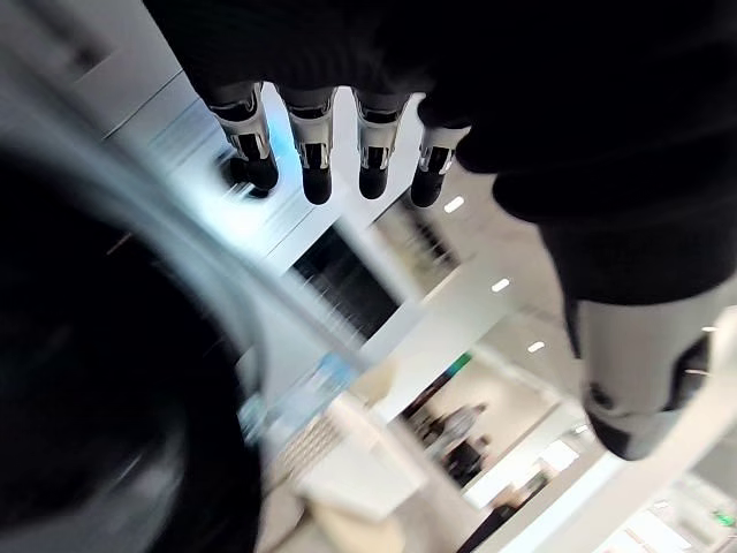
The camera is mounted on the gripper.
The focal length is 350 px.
How far does the spot at pixel (164, 221) lie from the point of view of this shot?

9.7 in

Which is closer to the camera if you compare the spot at pixel (217, 38) and the spot at pixel (76, 198)?

the spot at pixel (217, 38)

How far is the spot at pixel (613, 283) from where the picture was taken?

3.1 in

What depth would a depth sensor at the camera report for the spot at pixel (620, 333)?

3.6 in

Any idea how far the spot at pixel (217, 38) is from the spot at pixel (164, 221)?

7.8 in

I'm trying to figure out if the spot at pixel (303, 37) or the spot at pixel (240, 143) is closer to the camera. Which?

the spot at pixel (303, 37)

